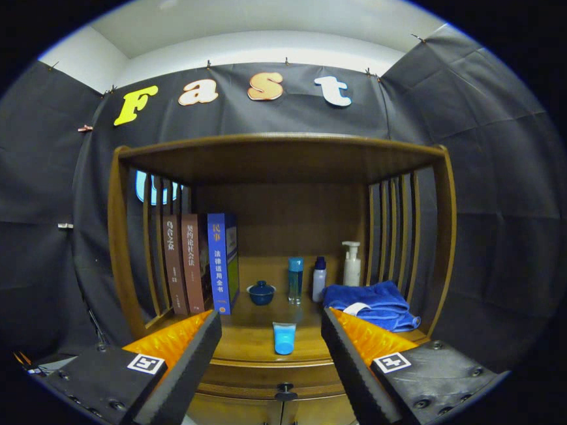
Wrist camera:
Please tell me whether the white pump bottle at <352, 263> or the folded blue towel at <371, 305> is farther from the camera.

The white pump bottle.

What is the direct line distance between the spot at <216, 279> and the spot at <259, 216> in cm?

25.2 cm.

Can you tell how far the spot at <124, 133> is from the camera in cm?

88.7 cm.

